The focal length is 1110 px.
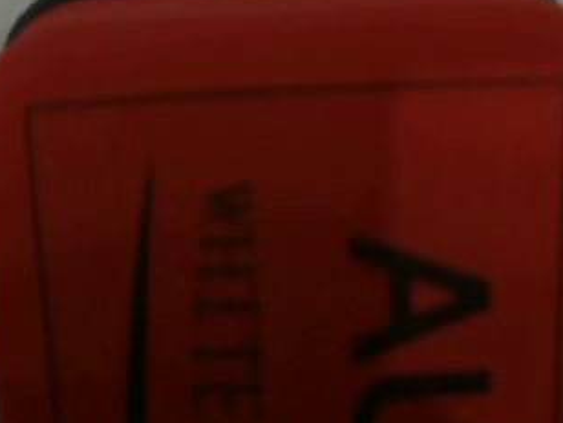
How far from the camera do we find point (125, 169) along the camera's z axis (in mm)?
83

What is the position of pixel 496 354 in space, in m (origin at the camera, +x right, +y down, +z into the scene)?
(0.017, 0.011, 0.088)

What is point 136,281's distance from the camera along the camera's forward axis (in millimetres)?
85

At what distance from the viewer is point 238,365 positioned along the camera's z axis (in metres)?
0.087

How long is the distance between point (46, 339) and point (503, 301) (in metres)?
0.035

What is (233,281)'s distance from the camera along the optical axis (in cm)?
8.5

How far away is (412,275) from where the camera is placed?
0.282 ft

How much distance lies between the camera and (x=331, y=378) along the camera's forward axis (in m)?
0.088

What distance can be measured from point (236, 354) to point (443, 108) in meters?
0.025

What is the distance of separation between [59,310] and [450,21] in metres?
0.037

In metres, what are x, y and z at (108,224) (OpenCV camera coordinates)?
(-0.013, 0.001, 0.084)

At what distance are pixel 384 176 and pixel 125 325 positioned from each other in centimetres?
2.3

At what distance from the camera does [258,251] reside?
0.085m

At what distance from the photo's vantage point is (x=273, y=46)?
0.082 m

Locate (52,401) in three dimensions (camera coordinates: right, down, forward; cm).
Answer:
(-1.8, 1.5, 8.7)

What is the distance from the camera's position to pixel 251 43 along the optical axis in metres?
0.082

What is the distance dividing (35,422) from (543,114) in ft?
0.150
